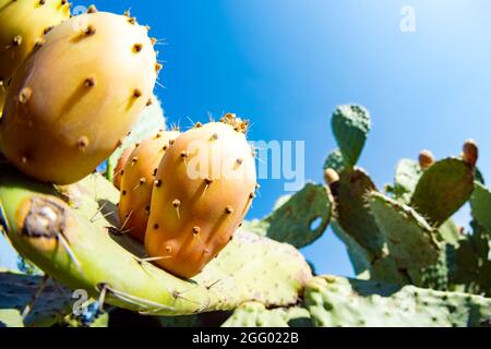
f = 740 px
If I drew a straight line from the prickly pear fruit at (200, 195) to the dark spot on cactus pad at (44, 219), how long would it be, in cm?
8.5 cm
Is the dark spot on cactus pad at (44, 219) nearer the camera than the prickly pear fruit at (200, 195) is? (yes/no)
yes
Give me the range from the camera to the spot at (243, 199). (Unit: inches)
14.1 in
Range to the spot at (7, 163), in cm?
30.1 cm
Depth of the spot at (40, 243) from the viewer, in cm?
28.6 cm
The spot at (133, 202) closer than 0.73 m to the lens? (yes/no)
yes
